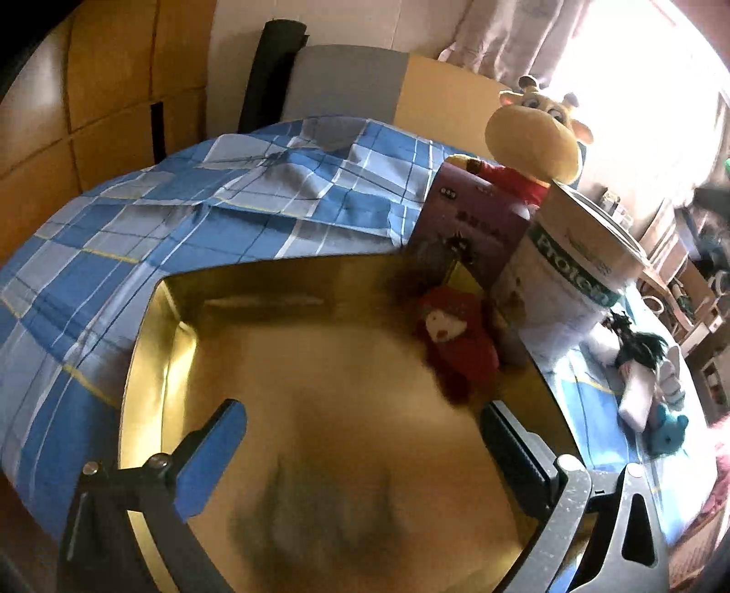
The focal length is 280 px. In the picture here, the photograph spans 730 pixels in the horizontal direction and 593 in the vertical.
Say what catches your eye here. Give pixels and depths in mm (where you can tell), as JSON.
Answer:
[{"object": "protein tub", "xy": [566, 278], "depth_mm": 188}, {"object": "bed", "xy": [114, 237]}, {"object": "gold-lined box", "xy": [151, 319], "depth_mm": 166}, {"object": "small red plush doll", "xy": [456, 338], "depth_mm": 220}, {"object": "purple carton", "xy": [475, 228], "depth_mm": 253}, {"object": "giraffe plush", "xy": [539, 137], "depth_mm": 184}]

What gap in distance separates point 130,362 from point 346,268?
0.19 m

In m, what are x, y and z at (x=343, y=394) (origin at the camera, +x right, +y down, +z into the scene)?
(-0.014, 0.057, 0.205)

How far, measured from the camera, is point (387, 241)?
1.094ft

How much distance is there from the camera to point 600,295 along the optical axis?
0.17 metres

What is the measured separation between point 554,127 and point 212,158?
644 millimetres

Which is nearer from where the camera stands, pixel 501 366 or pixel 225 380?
pixel 225 380

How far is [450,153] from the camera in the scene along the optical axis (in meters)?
0.65

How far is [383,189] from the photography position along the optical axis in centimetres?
47.1

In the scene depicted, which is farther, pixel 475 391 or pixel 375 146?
pixel 375 146

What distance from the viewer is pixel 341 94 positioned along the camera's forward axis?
2.278 ft

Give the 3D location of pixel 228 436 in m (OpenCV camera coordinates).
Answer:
(-0.049, 0.043, 0.088)

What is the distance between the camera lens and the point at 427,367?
0.23m

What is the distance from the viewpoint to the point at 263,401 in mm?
190

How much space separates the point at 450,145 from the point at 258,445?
94.5 cm

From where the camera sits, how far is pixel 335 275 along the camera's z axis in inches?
9.58

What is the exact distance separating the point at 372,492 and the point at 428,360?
0.12 m

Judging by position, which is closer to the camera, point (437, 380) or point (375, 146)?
point (437, 380)
